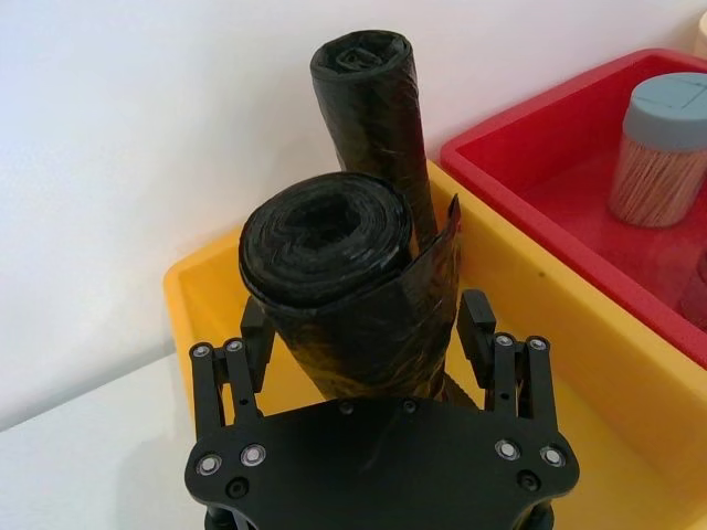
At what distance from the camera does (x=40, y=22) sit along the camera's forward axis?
20.5cm

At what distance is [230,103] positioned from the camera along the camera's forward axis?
259 millimetres

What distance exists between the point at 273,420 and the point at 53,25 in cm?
21.9

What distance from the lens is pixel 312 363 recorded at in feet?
0.377

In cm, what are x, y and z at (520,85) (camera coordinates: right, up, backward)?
(12.3, 13.2, -31.5)

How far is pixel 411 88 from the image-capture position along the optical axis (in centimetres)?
18.6

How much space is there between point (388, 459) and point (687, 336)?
14.3cm

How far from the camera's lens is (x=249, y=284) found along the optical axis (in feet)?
0.369

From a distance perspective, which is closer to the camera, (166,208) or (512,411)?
(512,411)

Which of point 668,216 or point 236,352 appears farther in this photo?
point 668,216

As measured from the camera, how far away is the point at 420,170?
21.4cm

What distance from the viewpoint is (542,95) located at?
32.5cm

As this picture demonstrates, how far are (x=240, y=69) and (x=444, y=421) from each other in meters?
0.224

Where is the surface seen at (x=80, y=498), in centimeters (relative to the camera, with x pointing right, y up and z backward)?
(-17.1, -14.6, -27.1)

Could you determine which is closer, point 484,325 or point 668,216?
point 484,325

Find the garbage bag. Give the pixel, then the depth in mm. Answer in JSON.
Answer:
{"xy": [331, 276], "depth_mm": 96}

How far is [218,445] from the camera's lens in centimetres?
10.8

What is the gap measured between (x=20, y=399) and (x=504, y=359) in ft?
1.226
